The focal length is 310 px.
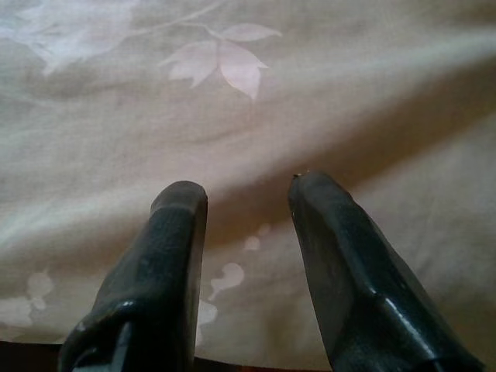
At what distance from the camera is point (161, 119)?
14.7cm

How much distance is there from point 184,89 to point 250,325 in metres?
0.115

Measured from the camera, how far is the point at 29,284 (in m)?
0.138

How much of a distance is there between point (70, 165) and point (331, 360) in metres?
0.134

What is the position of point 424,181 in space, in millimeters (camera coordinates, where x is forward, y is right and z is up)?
(145, 83, 0)

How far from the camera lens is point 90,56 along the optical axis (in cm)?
14.9

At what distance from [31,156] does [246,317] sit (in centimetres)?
12.5

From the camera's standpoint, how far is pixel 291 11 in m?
0.153

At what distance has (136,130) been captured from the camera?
146 millimetres

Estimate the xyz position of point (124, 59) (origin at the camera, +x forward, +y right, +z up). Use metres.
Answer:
(0.150, -0.060, 0.059)

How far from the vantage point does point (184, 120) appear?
14.7 centimetres

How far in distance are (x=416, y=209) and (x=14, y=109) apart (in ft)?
0.642

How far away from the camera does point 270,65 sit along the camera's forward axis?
15.2cm

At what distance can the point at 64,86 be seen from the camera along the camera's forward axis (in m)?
0.149

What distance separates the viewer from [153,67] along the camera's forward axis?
0.151m

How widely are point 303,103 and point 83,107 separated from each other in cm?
10.5

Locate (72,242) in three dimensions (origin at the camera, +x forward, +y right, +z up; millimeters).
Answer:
(135, -76, -27)
